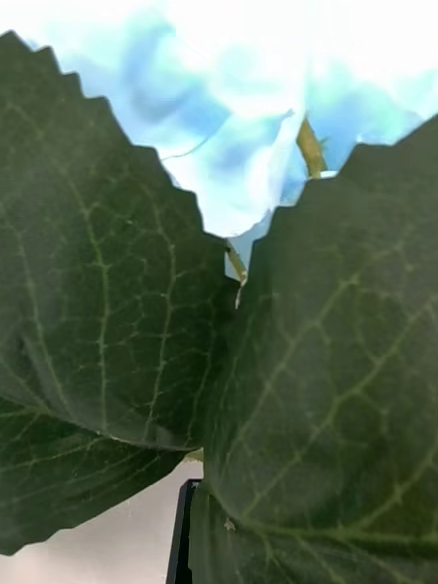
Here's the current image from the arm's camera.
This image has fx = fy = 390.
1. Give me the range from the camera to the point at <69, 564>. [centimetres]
12.0 centimeters
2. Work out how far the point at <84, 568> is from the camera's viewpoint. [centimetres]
11.9 centimeters
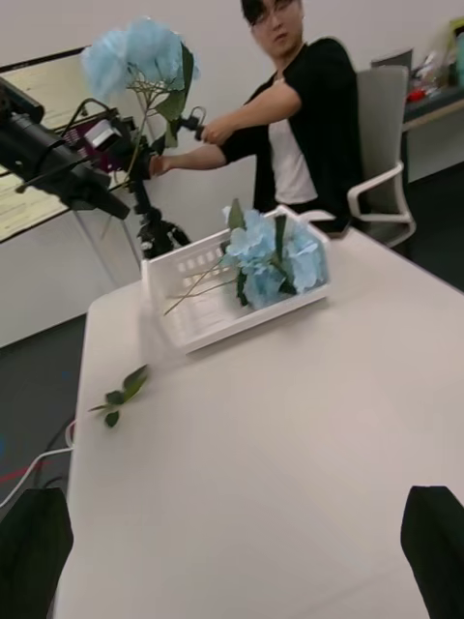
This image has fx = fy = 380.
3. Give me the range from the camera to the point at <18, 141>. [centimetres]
52.8 centimeters
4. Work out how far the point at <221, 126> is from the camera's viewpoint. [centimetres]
120.6 centimeters
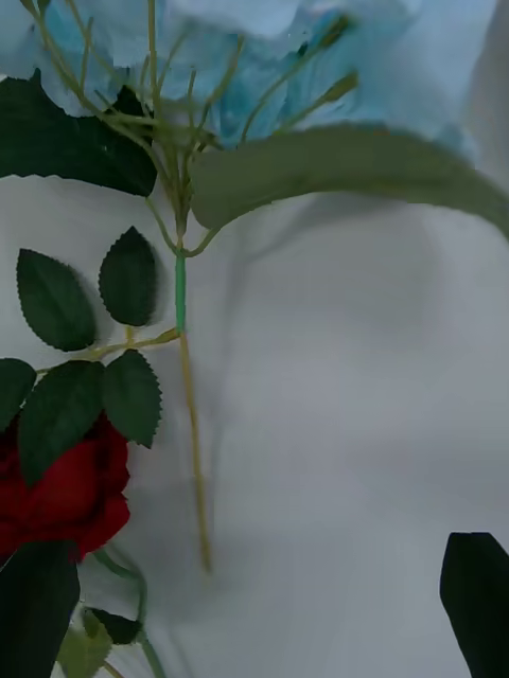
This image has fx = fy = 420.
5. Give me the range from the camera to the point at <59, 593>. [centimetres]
9.4 centimeters
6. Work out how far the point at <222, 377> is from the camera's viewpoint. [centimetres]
19.5 centimeters
